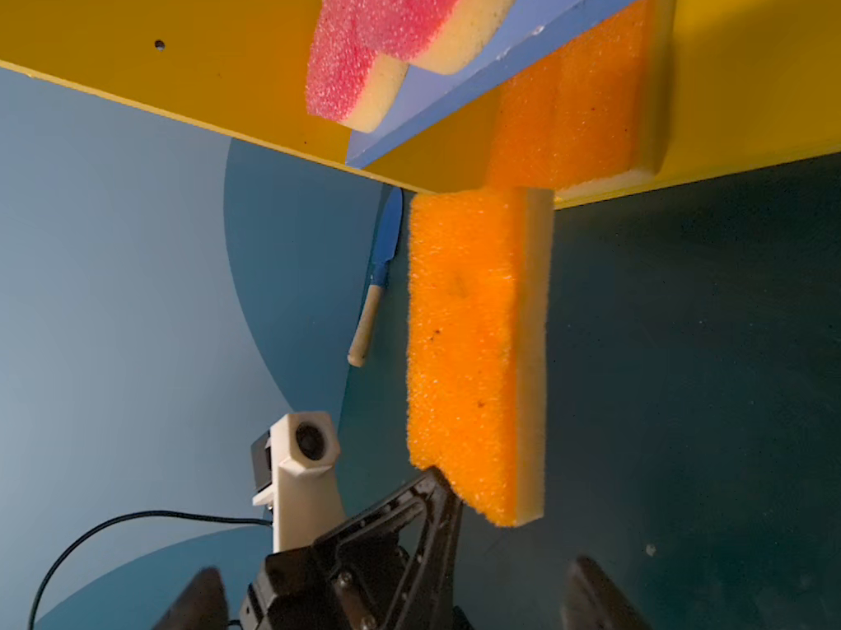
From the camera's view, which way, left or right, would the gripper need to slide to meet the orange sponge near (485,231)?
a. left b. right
b.
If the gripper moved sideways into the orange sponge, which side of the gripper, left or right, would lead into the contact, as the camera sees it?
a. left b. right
b.
